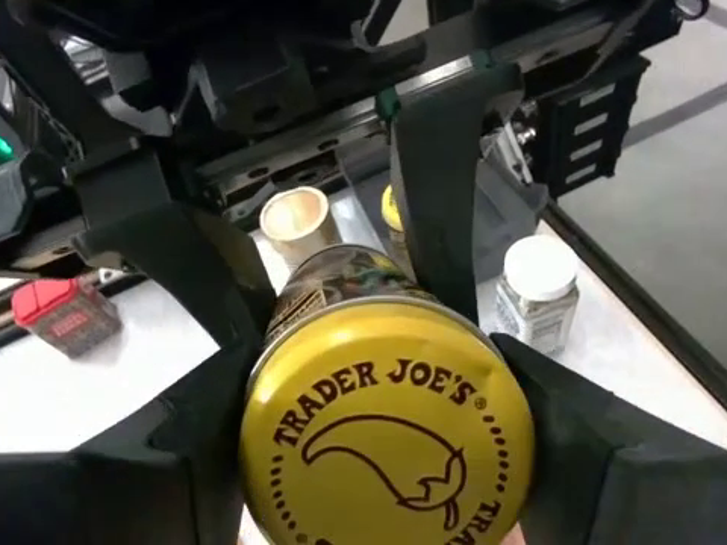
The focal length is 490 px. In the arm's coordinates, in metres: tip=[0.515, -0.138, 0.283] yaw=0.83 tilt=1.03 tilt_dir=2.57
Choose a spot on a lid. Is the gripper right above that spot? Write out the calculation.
Lid: pixel (388, 441)
Going straight down, the gripper lands at: (371, 362)
Error right in the image ~ 0.007 m
Error up in the image ~ -0.026 m
Image right, in the arm's axes = (cos(yaw), sin(yaw)) = (cos(0.83), sin(0.83)) = (0.675, 0.738)
Image up, in the arm's axes = (-sin(yaw), cos(yaw)) = (-0.738, 0.675)
Move = error right * image right + error up * image up = 0.007 * (0.675, 0.738) + (-0.026) * (-0.738, 0.675) = (0.024, -0.012) m
New position = tip + move = (0.515, -0.138) + (0.024, -0.012) = (0.539, -0.150) m
Distance to move = sqrt(0.024**2 + (-0.012)**2) = 0.027 m
Lined up (within 0.02 m)? 0.027 >= 0.02, so no
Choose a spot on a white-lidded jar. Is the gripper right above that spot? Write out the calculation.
White-lidded jar: pixel (536, 285)
Going straight down, the gripper lands at: (371, 362)
Error right in the image ~ 0.077 m
Error up in the image ~ 0.134 m
Image right, in the arm's axes = (cos(yaw), sin(yaw)) = (cos(0.83), sin(0.83)) = (0.675, 0.738)
Image up, in the arm's axes = (-sin(yaw), cos(yaw)) = (-0.738, 0.675)
Move = error right * image right + error up * image up = 0.077 * (0.675, 0.738) + 0.134 * (-0.738, 0.675) = (-0.047, 0.147) m
New position = tip + move = (0.515, -0.138) + (-0.047, 0.147) = (0.468, 0.009) m
Distance to move = sqrt((-0.047)**2 + 0.147**2) = 0.154 m
Lined up (within 0.02 m)? 0.154 >= 0.02, so no
